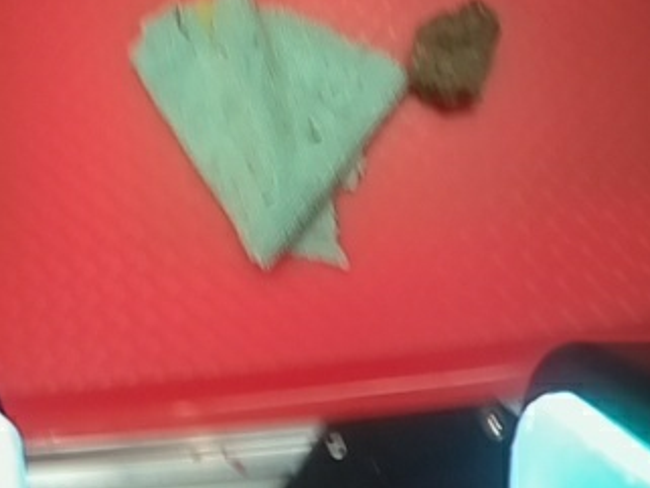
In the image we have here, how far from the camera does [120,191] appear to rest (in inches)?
8.89

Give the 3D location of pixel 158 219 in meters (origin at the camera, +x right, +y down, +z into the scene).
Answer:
(-0.056, -0.008, 0.226)

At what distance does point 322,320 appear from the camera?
0.745 feet

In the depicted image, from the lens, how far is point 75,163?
22.5 centimetres

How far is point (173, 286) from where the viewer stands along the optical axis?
0.227 meters

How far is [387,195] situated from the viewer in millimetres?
226

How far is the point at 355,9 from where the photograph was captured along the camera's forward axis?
224 mm

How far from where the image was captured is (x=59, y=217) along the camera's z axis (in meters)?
0.226

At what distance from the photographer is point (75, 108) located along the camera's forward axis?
225 millimetres

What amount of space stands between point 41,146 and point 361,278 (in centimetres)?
12.0

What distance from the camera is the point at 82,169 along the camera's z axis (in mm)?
225

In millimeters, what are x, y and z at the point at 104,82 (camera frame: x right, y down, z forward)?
(-77, -56, 224)

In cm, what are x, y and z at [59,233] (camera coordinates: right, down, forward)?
(-9.2, -0.3, 22.6)
